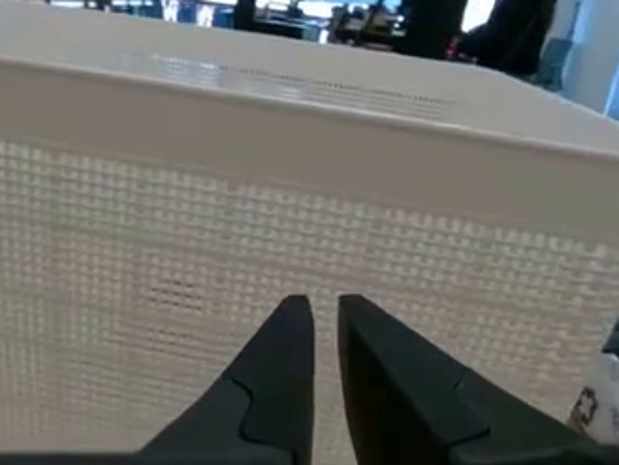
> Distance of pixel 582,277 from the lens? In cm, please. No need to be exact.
The camera is 18 cm from pixel 582,277.
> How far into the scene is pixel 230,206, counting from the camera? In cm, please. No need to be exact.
17 cm, roughly.
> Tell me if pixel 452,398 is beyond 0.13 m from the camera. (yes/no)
No.
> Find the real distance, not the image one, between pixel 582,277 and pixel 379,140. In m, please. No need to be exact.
Approximately 0.07 m.
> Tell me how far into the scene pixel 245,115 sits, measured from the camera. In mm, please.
Close to 159 mm.
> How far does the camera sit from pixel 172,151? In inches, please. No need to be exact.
About 6 in from the camera.
